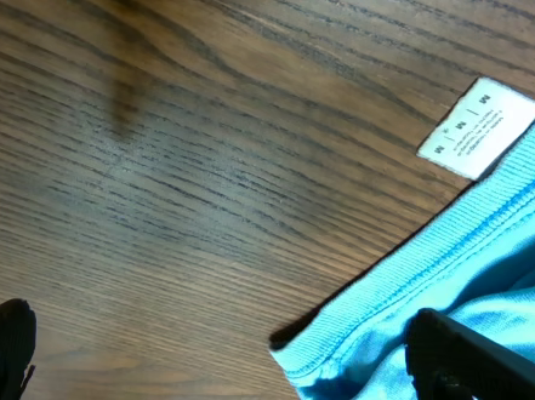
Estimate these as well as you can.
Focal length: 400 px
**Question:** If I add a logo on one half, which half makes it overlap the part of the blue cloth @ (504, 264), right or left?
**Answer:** right

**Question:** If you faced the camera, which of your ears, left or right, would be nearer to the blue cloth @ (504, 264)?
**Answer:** left

